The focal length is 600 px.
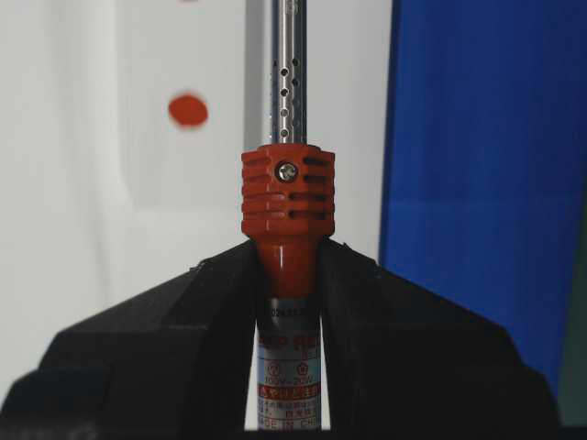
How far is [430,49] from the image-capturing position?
34.0 cm

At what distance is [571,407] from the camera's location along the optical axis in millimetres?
424

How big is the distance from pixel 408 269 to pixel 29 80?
0.784 feet

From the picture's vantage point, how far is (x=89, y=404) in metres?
0.068

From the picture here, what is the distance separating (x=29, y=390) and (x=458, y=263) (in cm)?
34.2

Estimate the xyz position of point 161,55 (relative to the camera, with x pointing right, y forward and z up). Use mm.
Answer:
(-63, 292, 85)

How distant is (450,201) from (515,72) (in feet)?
0.280

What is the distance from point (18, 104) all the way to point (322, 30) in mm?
158

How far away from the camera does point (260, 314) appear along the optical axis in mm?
151

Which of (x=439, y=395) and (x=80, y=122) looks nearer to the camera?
(x=439, y=395)

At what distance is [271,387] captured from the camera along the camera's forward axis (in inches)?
5.85

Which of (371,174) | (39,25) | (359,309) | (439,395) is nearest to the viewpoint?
(439,395)

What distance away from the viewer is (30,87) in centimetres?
28.8

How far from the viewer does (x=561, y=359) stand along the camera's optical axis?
0.425 m

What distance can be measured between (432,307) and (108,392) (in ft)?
0.167

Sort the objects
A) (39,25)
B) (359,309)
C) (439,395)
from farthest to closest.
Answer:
(39,25), (359,309), (439,395)

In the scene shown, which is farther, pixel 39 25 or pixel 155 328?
pixel 39 25

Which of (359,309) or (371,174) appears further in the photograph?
(371,174)

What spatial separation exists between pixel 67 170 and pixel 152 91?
0.059 metres

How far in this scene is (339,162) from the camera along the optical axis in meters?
0.340

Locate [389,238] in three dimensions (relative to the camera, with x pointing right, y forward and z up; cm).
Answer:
(6.1, 36.5, -0.6)

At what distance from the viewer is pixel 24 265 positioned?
308 mm

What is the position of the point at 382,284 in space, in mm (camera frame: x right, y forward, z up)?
(17, 107, -10)
